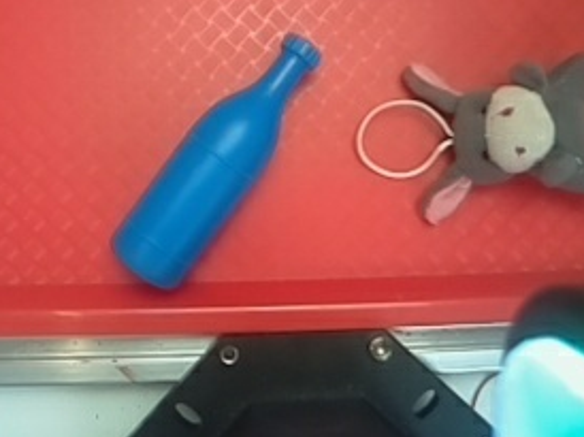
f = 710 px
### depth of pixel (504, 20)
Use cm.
Estimated at 29.2 centimetres.

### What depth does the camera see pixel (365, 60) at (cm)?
About 28.7 centimetres.

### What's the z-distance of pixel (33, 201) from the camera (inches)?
Maybe 10.9 inches.

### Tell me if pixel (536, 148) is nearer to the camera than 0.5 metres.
yes

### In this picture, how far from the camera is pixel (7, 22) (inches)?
I'd say 10.8 inches.

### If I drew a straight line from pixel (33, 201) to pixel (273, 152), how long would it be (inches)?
Best guess: 3.9 inches.

